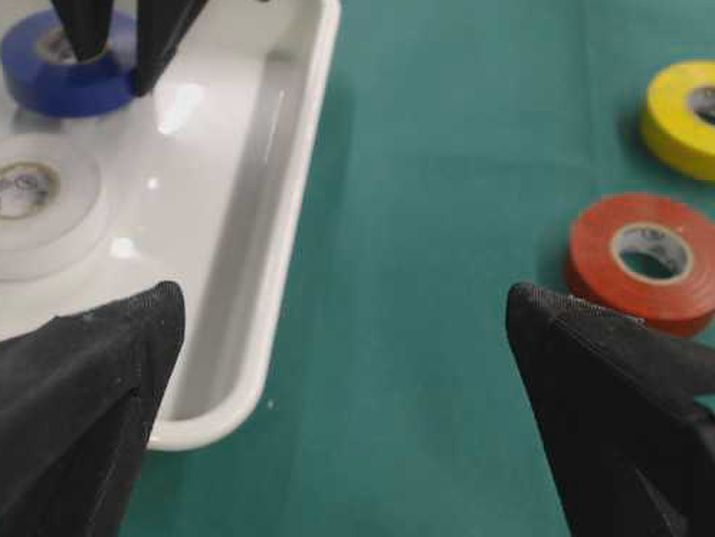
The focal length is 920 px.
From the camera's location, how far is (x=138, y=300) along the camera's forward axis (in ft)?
0.481

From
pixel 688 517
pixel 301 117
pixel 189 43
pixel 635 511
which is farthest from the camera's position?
pixel 189 43

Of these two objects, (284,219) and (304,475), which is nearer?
(304,475)

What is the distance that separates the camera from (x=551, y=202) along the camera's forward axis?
0.464m

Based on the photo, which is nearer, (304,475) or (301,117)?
(304,475)

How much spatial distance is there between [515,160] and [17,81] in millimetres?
260

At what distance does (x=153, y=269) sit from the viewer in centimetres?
42.5

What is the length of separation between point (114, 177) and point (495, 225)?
19.3 centimetres

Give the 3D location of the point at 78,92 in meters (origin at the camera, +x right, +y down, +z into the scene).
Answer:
(-0.140, -0.088, 0.456)

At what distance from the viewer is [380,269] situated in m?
0.432

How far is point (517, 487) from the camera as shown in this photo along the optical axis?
367 mm

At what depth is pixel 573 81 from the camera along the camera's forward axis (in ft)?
1.713

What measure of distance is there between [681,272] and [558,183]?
81mm

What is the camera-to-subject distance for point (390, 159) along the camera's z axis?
1.567 ft

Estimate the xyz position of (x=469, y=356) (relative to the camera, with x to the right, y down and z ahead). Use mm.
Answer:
(49, 39, 404)

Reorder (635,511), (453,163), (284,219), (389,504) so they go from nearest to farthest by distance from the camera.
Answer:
1. (635,511)
2. (389,504)
3. (284,219)
4. (453,163)

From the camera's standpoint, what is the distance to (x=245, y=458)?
0.368m

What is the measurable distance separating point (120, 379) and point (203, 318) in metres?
0.282

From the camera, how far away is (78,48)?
0.435m

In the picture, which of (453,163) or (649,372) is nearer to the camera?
(649,372)

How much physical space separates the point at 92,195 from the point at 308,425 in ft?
0.490

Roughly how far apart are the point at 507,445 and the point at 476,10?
29.3 centimetres

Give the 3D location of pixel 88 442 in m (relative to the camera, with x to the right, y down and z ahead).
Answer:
(-0.040, 0.026, 0.135)
